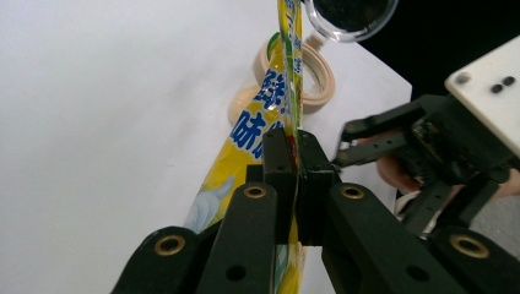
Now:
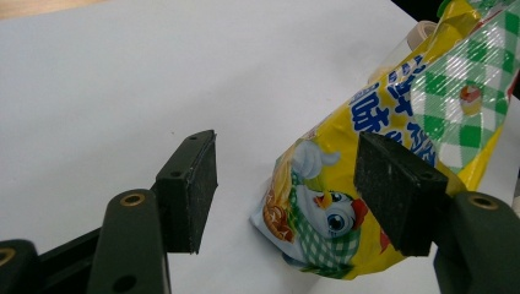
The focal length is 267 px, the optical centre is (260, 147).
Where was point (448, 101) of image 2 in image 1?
moved
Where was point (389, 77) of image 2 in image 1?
moved
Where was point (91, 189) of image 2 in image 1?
out of view
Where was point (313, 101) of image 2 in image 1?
[145, 176]
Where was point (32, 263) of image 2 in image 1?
on the gripper
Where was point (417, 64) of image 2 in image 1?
moved
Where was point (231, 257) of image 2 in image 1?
out of view
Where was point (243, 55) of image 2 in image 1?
[17, 135]
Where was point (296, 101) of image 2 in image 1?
[117, 187]
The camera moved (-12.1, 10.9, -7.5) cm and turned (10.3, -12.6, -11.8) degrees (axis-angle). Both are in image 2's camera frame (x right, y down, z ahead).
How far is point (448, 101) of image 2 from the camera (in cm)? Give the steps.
In image 1: it moved, so can't triangulate
Depth ≈ 6.6 cm
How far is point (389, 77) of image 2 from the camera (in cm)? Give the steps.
In image 1: it moved, so can't triangulate
Depth ≈ 13.2 cm
